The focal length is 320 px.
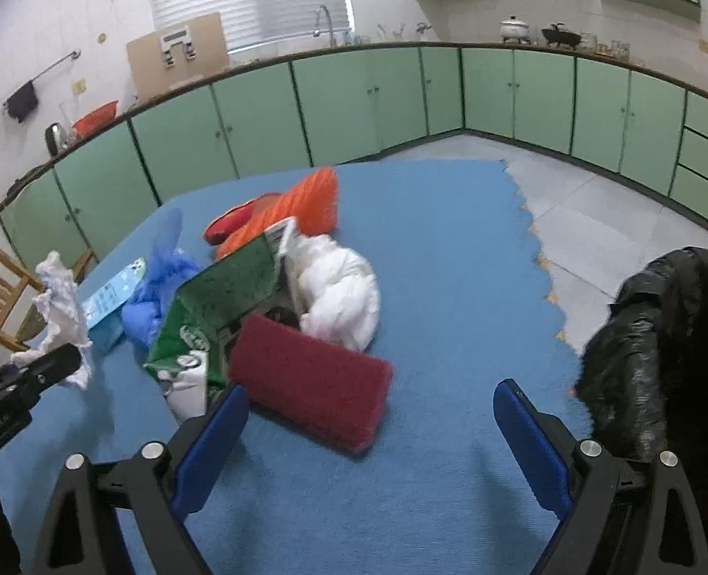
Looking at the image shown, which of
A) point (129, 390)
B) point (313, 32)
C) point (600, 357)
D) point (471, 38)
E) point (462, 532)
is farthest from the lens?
point (471, 38)

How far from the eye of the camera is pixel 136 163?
1170 millimetres

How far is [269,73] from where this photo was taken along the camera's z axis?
4.331ft

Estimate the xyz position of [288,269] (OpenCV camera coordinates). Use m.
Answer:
(-0.034, -0.009, 0.160)

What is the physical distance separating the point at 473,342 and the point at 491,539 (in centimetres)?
10.4

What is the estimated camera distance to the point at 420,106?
6.285ft

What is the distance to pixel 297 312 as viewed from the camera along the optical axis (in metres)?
0.159

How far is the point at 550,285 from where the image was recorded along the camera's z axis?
0.600 feet

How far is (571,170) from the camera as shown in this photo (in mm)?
1528

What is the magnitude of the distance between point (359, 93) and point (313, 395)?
1930mm

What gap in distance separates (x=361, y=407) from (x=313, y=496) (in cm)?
4.8

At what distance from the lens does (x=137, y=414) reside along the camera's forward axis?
162 mm

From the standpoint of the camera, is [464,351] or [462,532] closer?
[462,532]

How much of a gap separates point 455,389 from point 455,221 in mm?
160

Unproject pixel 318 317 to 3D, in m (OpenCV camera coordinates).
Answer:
(-0.017, 0.014, 0.152)

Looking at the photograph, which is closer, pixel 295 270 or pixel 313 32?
pixel 295 270

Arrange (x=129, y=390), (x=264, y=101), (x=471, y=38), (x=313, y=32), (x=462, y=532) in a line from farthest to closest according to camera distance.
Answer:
(x=471, y=38) → (x=313, y=32) → (x=264, y=101) → (x=129, y=390) → (x=462, y=532)

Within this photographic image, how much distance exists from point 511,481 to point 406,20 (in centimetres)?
298.9

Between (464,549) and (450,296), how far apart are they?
0.145 m

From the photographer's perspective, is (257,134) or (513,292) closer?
(513,292)

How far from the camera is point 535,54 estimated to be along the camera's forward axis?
1365mm

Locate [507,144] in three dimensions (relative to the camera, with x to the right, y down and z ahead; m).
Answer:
(1.118, -1.068, 1.976)

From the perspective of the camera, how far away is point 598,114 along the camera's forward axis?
4.106 feet
